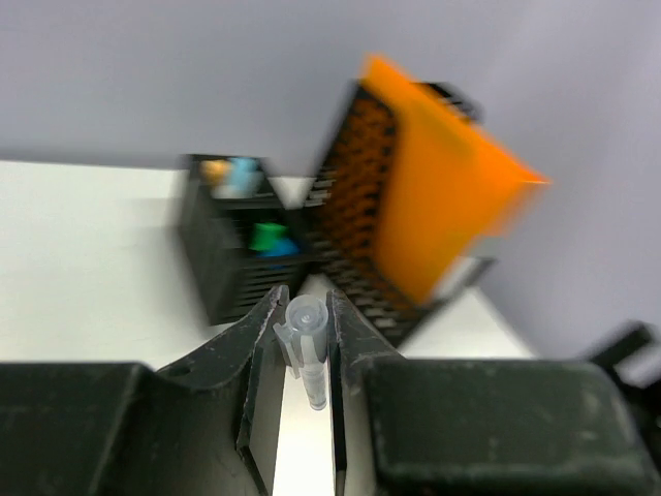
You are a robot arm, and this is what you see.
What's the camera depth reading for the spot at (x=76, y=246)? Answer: approximately 0.478 m
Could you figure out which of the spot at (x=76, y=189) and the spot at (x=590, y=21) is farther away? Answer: the spot at (x=590, y=21)
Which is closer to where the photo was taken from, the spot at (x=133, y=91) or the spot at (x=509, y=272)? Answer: the spot at (x=133, y=91)
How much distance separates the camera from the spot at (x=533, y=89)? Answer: approximately 0.762 m
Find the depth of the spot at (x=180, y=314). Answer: approximately 0.470 m
